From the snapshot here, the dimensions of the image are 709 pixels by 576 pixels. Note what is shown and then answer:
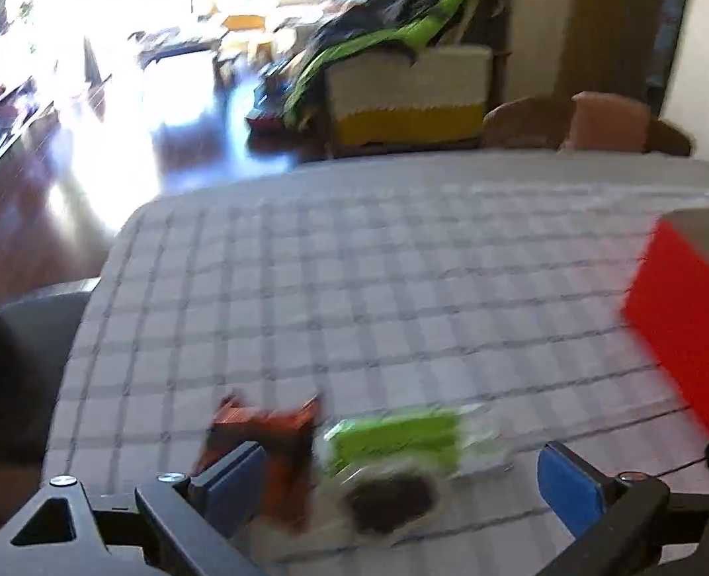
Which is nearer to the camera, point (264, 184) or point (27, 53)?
point (264, 184)

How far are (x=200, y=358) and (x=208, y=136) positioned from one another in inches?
105.77

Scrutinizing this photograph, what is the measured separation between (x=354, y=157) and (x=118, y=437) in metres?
1.905

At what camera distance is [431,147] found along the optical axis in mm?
2086

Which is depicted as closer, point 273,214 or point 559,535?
point 559,535

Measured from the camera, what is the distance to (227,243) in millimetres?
497

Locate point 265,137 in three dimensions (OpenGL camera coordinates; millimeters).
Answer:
(-503, 841, -2647)

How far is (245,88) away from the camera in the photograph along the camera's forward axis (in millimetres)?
3415

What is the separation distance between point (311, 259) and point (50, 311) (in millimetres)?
701

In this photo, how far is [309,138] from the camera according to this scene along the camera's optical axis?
216.8 centimetres

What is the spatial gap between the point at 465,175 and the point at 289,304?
308 mm

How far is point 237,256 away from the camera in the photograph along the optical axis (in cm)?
47.9

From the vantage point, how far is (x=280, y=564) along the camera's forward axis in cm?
25.0

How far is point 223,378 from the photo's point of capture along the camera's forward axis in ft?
1.182

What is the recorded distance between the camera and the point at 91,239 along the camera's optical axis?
2001 mm

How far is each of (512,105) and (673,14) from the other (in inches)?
93.56

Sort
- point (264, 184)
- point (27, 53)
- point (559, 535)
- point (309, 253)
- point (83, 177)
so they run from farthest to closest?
point (27, 53) > point (83, 177) > point (264, 184) > point (309, 253) > point (559, 535)

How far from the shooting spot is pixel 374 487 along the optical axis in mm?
264

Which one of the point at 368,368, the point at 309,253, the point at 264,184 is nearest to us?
the point at 368,368

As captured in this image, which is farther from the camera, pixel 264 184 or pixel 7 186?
pixel 7 186

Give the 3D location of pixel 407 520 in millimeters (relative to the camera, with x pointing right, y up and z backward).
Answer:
(29, -134, -262)

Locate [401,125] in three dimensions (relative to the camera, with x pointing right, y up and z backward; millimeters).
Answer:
(187, 687, -2004)

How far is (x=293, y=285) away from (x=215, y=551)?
378 millimetres
